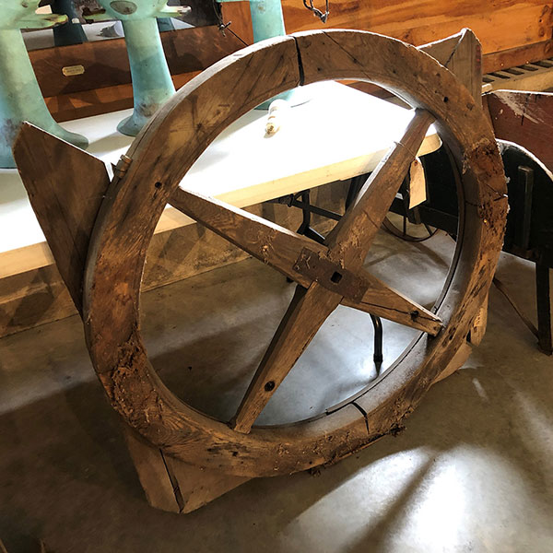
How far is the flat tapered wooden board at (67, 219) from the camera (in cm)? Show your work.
Endpoints: (15, 138), (83, 310)
Real span: about 29.9 cm
Apparent span = sqrt((83 - 15)^2 + (310 - 138)^2) = 185 px
Focal length: about 540 px
Distance from the camera = focal length * real span / apparent span = 540 * 29.9 / 185 = 87.3 cm
